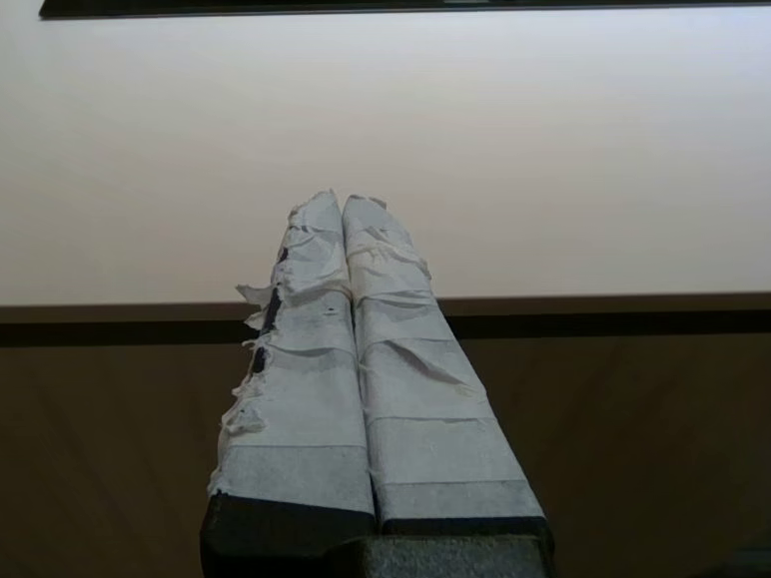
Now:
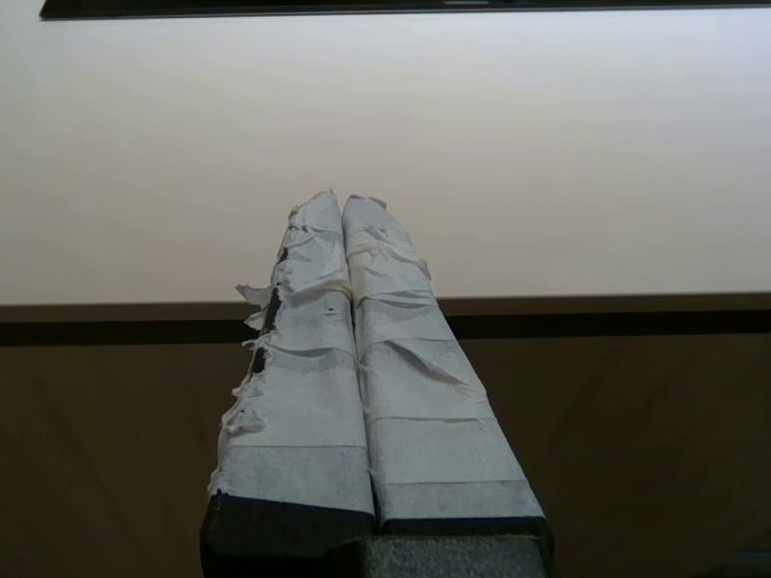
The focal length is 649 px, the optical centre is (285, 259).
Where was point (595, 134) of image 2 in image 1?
[597, 133]
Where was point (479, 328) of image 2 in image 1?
[479, 329]
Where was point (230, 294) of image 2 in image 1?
[230, 295]
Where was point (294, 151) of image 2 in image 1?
[294, 150]
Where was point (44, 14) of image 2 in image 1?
[43, 13]
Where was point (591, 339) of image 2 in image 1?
[593, 340]
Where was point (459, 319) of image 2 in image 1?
[460, 320]
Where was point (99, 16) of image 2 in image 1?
[99, 15]
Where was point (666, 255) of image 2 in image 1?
[668, 254]
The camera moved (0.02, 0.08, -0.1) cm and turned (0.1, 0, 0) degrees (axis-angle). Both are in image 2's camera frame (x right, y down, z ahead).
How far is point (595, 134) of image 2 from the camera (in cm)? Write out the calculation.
In image 1: (597, 133)
Lens distortion: small
With the camera's turn undone = (597, 133) rotated by (-0.1, 0, 0) degrees = (597, 134)
Disparity in x = 597 - 595 = 2 px, too small to triangulate
Depth ≈ 38.6 cm
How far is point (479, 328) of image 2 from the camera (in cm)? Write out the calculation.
In image 1: (479, 329)
Lens distortion: small
With the camera's turn undone = (479, 329) rotated by (-0.1, 0, 0) degrees = (479, 330)
Disparity in y = 330 - 328 = 2 px, too small to triangulate
Depth ≈ 32.8 cm
